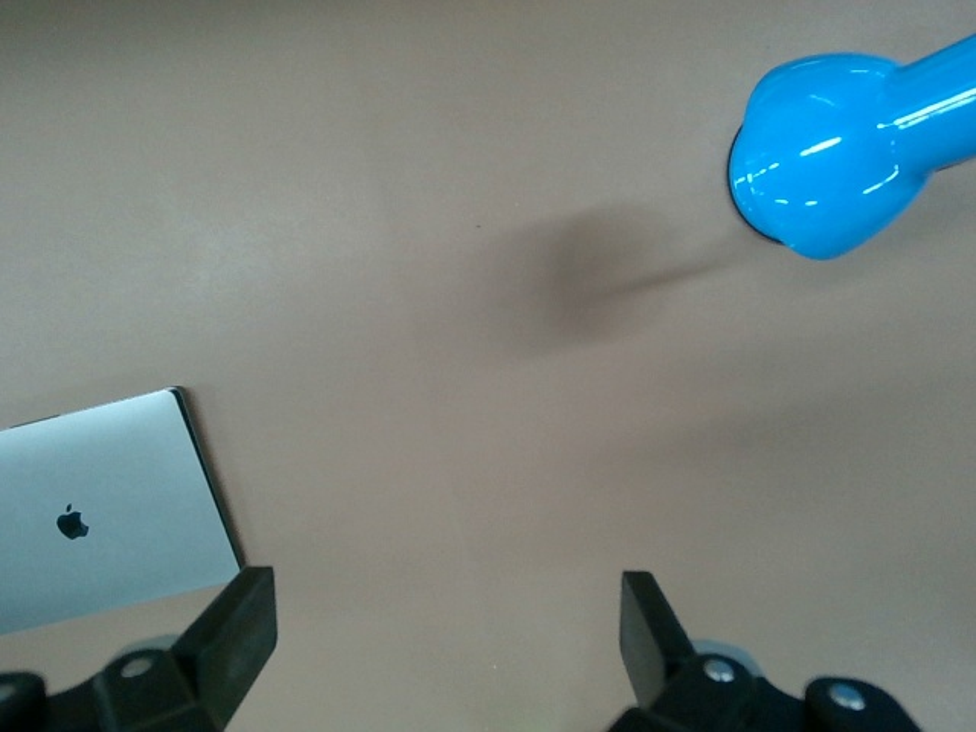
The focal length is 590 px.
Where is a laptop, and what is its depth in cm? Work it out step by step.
Position in the image: (113, 522)
Opposite edges: (75, 411), (123, 605)
Size in pixels = sqrt((123 - 75)^2 + (605 - 411)^2) = 200 px
Real size ≈ 21.2 cm
Depth = focal length * real size / size in pixels = 590 * 21.2 / 200 = 62.5 cm
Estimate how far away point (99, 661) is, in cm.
63.4
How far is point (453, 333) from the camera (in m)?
0.582
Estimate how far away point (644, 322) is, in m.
0.579
